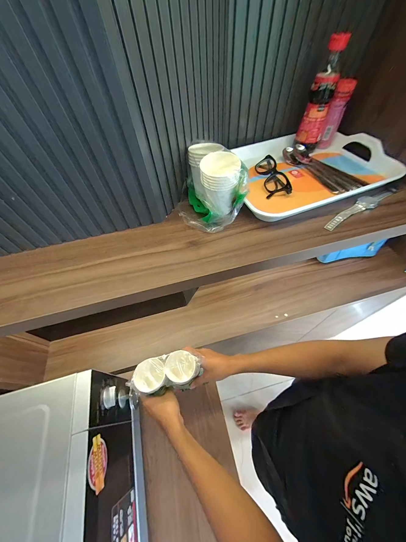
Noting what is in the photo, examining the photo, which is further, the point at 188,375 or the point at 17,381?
the point at 17,381

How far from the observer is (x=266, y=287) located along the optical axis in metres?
0.77

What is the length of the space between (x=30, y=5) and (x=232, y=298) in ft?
2.67

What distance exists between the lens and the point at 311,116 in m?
0.47

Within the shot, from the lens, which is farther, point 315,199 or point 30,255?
point 315,199

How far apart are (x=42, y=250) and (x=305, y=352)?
0.57 meters

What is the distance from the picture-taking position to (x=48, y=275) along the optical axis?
34.0cm

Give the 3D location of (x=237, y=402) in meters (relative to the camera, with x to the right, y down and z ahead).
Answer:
(0.202, 0.760, 1.119)

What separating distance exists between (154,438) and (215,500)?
272mm

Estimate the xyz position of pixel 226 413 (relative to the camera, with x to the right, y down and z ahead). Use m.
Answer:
(0.138, 0.831, 1.126)

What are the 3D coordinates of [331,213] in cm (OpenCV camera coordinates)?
(26.4, -11.8, 39.7)

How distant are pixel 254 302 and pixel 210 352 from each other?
33.3cm

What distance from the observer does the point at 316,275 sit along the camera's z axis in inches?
30.81

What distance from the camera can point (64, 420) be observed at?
1.087 feet

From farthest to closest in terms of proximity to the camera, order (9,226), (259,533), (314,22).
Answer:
1. (9,226)
2. (314,22)
3. (259,533)

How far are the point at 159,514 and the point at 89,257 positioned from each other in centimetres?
59.6

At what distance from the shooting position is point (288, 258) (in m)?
0.35

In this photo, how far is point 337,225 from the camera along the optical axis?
0.37 m

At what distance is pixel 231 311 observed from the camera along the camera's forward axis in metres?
0.74

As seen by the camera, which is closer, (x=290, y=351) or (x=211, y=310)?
(x=290, y=351)

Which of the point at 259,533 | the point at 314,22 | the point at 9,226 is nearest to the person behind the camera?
the point at 259,533

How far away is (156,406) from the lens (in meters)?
0.42

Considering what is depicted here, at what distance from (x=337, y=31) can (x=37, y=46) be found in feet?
1.86
